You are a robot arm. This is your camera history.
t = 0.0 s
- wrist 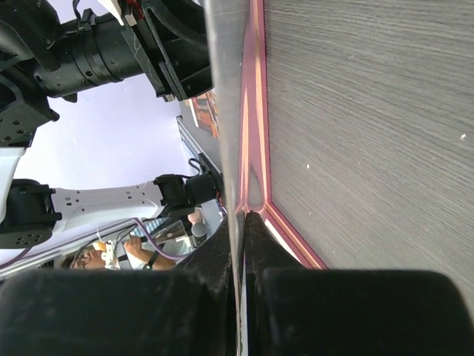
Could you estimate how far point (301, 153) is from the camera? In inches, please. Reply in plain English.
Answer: From where the picture was taken, point (301, 153) is about 13.0 inches away.
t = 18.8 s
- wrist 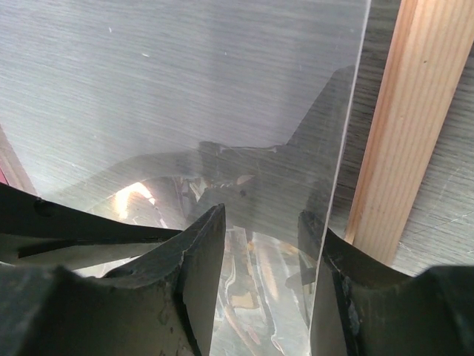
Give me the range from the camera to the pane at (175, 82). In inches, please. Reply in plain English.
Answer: The z-distance from the camera to the pane at (175, 82) is 6.0 inches.
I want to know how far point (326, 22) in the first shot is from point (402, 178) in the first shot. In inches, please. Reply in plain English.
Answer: Measured point to point, point (326, 22) in the first shot and point (402, 178) in the first shot are 4.9 inches apart.
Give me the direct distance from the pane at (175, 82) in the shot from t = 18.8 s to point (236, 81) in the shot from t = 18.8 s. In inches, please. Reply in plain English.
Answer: The vector from the pane at (175, 82) in the shot from t = 18.8 s to point (236, 81) in the shot from t = 18.8 s has a length of 1.3 inches.
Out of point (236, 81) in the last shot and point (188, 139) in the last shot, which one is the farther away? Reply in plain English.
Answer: Of point (236, 81) in the last shot and point (188, 139) in the last shot, the one with the larger depth is point (188, 139) in the last shot.
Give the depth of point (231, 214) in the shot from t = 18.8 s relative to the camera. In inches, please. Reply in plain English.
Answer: Point (231, 214) in the shot from t = 18.8 s lies at roughly 6.9 inches from the camera.
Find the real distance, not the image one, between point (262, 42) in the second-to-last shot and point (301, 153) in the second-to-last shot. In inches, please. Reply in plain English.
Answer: A string stretched from point (262, 42) in the second-to-last shot to point (301, 153) in the second-to-last shot would measure 4.7 inches.
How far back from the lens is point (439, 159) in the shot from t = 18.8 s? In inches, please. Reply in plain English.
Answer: The distance between the lens and point (439, 159) in the shot from t = 18.8 s is 4.2 inches.
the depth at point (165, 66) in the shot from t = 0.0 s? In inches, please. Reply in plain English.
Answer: From where the picture was taken, point (165, 66) in the shot from t = 0.0 s is about 11.5 inches away.
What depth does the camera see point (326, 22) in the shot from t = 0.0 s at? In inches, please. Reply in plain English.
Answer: Point (326, 22) in the shot from t = 0.0 s lies at roughly 9.1 inches from the camera.
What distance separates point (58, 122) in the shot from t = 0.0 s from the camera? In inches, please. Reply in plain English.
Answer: Point (58, 122) in the shot from t = 0.0 s appears at a camera distance of 32.7 inches.
